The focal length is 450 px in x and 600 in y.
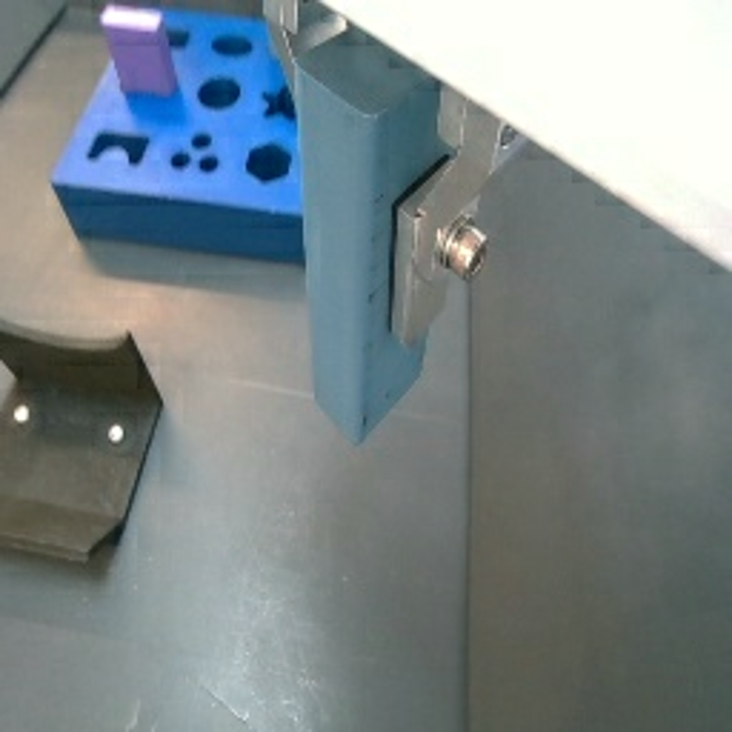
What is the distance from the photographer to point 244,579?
1.018 ft

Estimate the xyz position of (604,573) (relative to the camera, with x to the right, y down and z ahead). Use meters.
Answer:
(0.138, 0.087, 0.246)

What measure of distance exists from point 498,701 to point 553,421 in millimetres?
138

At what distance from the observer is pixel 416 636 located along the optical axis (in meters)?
0.301

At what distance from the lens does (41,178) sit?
18.08 inches

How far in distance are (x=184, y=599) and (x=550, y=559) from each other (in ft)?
0.791

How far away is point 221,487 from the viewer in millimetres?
336

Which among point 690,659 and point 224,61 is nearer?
point 690,659

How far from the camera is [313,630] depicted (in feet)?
0.982

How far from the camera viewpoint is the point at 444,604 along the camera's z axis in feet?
1.017

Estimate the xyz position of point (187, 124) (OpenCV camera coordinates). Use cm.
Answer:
(-16.5, -17.5, 42.8)

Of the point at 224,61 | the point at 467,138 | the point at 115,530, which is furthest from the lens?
the point at 224,61

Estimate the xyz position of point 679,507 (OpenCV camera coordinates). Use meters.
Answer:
(0.168, 0.055, 0.230)

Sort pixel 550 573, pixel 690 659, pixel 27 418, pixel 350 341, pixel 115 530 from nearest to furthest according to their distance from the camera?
pixel 350 341 < pixel 690 659 < pixel 550 573 < pixel 115 530 < pixel 27 418

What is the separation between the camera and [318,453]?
0.351 meters

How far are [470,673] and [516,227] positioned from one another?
281mm

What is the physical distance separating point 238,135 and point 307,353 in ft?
0.576

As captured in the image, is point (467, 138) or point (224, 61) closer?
point (467, 138)

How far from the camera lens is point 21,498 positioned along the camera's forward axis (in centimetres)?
31.8

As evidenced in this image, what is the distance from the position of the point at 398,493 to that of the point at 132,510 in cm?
19.7

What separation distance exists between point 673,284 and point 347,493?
0.792ft

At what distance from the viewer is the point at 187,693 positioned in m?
0.281
